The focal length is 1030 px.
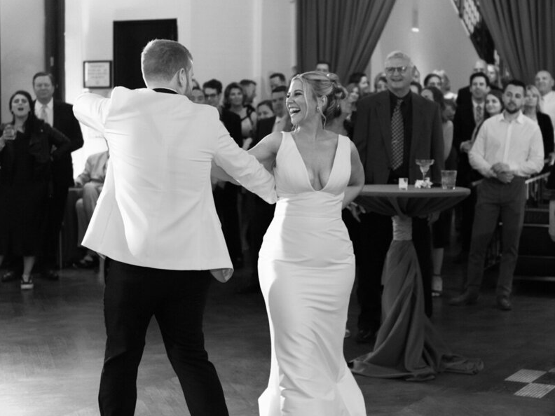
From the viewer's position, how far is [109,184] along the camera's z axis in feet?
11.8

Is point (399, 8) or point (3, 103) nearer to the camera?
point (3, 103)

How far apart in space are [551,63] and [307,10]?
289cm

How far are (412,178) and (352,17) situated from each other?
6.11 m

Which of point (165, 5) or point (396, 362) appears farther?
point (165, 5)

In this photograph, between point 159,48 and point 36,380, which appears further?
point 36,380

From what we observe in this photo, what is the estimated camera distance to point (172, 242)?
11.4ft

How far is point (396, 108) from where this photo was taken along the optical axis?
20.5 ft

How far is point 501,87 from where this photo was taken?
1140 cm

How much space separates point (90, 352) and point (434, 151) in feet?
7.87

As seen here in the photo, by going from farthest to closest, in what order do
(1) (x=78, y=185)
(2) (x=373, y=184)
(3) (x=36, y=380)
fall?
1. (1) (x=78, y=185)
2. (2) (x=373, y=184)
3. (3) (x=36, y=380)

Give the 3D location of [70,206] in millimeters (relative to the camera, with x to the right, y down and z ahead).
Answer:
(-1890, -16, 9405)

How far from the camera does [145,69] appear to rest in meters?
3.57

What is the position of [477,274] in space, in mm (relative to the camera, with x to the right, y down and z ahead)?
(1453, 486, 7521)

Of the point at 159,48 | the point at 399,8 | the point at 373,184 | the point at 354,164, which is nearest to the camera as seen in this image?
the point at 159,48

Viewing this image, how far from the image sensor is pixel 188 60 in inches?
141

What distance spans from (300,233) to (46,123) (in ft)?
14.8

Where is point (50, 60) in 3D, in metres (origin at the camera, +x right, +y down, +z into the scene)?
(-2.44, -1.58, 11.03)

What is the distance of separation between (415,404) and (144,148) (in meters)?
2.03

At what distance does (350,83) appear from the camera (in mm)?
10633

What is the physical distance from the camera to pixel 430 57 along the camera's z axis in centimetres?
1538

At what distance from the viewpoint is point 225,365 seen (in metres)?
5.56

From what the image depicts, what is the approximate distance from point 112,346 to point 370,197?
199cm
